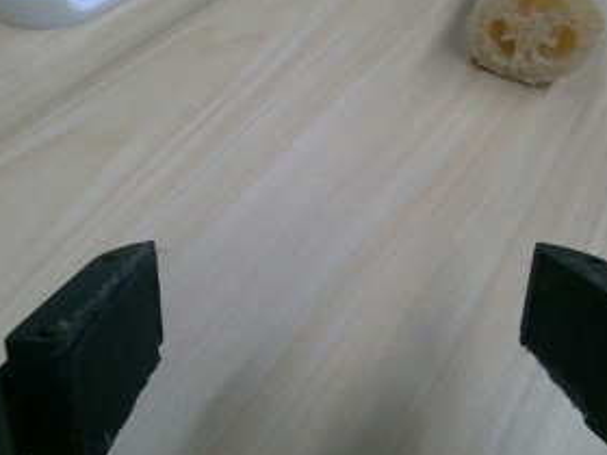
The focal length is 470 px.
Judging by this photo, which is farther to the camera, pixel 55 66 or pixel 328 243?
pixel 55 66

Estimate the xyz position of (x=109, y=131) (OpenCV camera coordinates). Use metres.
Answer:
(-0.072, -0.036, 0.174)

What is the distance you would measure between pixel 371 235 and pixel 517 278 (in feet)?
0.16

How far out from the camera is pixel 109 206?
15.7 centimetres

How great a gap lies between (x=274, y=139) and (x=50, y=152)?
3.15 inches

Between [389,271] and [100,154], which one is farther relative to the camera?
[100,154]

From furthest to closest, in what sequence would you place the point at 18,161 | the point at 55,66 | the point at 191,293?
the point at 55,66, the point at 18,161, the point at 191,293

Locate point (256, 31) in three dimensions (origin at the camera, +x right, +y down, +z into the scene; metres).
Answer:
(-0.021, -0.087, 0.210)

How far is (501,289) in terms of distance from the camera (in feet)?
0.48

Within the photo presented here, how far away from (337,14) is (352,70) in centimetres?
3.9

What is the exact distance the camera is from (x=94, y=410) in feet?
0.22

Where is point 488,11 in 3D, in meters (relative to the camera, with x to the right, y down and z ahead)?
(0.070, -0.081, 0.179)

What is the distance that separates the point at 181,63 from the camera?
19.6 cm

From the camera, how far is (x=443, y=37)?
213mm

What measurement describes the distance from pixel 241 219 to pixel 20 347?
9.8 centimetres

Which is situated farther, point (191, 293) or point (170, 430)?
point (191, 293)

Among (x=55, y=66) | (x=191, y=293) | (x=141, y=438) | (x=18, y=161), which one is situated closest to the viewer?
(x=141, y=438)

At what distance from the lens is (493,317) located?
142 mm

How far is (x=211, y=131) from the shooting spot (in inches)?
6.95

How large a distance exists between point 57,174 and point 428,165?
0.13m

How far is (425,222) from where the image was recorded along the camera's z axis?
15.9 centimetres

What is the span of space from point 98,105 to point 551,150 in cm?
17.4

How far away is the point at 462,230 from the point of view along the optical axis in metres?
0.16
